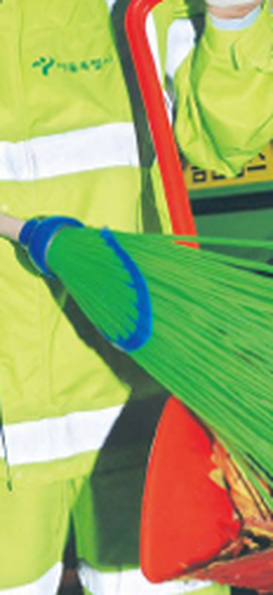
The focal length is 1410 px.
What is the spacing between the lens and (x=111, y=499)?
93.5 inches

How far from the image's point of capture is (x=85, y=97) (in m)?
2.27

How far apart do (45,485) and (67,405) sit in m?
0.14

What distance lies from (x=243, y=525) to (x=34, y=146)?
677mm

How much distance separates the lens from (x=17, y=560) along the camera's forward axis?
2.30 metres

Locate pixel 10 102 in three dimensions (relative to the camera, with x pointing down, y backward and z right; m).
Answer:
(-0.31, -2.22, -0.20)

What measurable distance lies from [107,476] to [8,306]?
35 centimetres

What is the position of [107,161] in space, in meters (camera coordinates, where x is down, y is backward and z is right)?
(-0.22, -2.27, -0.05)

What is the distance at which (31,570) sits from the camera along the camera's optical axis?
232 centimetres

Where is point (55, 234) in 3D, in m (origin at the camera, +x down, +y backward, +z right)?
(-0.09, -2.07, -0.12)

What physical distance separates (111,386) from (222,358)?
0.36 metres

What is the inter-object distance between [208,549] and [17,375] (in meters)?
0.41

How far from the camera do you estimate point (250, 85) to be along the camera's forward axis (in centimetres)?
214

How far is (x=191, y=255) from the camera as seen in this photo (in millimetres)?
2065

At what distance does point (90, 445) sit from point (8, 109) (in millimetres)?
566

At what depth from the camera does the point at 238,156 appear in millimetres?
2259

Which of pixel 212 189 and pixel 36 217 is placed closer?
pixel 36 217

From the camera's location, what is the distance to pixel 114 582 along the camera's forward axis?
2.36 metres

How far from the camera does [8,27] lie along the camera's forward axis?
7.30 feet

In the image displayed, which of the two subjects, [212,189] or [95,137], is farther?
[212,189]
